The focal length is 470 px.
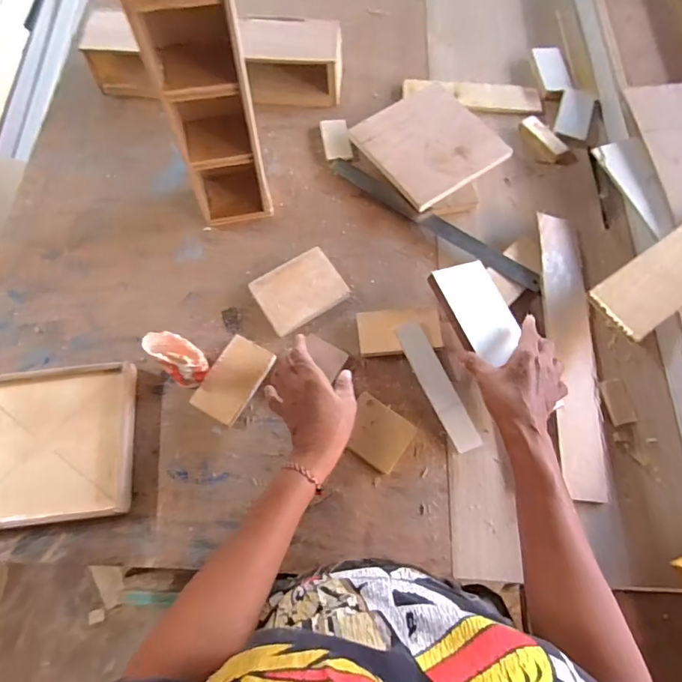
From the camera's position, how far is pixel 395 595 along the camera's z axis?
0.329m

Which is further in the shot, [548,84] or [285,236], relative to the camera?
[548,84]

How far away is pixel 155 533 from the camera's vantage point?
0.484 meters

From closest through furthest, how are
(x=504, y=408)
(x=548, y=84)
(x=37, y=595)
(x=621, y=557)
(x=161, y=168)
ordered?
(x=504, y=408) < (x=621, y=557) < (x=161, y=168) < (x=548, y=84) < (x=37, y=595)

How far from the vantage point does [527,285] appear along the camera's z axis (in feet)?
1.932

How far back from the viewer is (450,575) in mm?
476

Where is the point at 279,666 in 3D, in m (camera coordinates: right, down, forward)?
(-0.031, 0.166, 0.240)

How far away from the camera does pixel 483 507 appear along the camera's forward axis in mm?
502

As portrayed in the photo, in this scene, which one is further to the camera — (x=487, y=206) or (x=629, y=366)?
(x=487, y=206)

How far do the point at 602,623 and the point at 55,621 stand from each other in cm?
130.3

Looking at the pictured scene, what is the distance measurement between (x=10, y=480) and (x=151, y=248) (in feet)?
1.006

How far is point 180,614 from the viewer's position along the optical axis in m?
0.334

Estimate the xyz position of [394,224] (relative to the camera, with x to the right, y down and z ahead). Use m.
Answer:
(0.073, -0.158, 0.637)

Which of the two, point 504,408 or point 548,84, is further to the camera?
point 548,84

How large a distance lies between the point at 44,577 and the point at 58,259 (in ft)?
3.182

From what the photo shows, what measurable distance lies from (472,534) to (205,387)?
1.079 feet

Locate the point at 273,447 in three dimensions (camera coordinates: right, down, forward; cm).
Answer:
(-7.5, 11.8, 52.0)

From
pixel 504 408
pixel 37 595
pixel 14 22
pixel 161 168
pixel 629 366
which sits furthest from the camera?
pixel 14 22

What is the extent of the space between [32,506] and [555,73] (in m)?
0.914

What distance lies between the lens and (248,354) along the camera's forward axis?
0.547 meters

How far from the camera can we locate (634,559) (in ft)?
1.600

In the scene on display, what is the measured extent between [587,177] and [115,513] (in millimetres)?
748

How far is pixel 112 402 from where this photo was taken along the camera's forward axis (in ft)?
1.693
